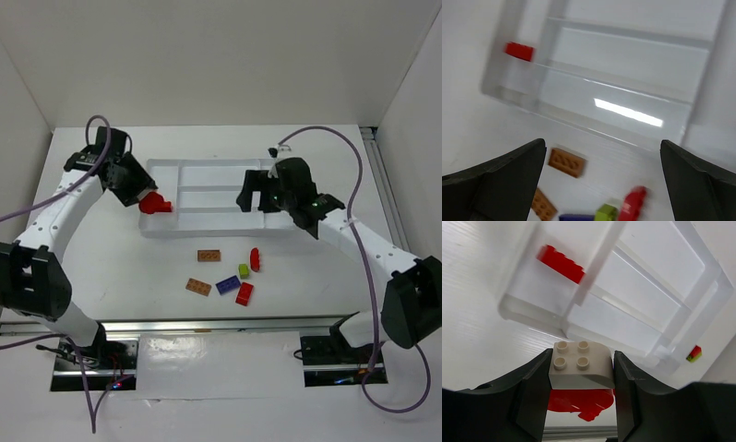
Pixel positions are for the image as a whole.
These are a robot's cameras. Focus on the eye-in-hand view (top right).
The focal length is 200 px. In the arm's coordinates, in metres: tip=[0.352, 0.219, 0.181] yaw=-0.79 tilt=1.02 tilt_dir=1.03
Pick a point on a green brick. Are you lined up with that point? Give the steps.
Green brick: pixel (606, 220)
Going straight down, the gripper lands at: (647, 140)
Offset right in the picture: about -0.056 m
Offset up in the picture: about -0.113 m
Picture right, in the arm's axes = (cos(yaw), sin(yaw)) = (cos(-0.79), sin(-0.79)) = (0.704, -0.710)
Picture up, in the arm's axes = (-sin(yaw), cos(yaw)) = (0.710, 0.704)
Move = offset right * picture right + offset up * picture up = -0.056 * (0.704, -0.710) + (-0.113) * (0.710, 0.704) = (-0.120, -0.040) m
Goal = tip + move = (0.352, 0.219) + (-0.120, -0.040) = (0.232, 0.179) m
Distance to move = sqrt((-0.120)^2 + (-0.040)^2) = 0.126 m
Lined up (within 0.02 m)? 0.126 >= 0.02, so no
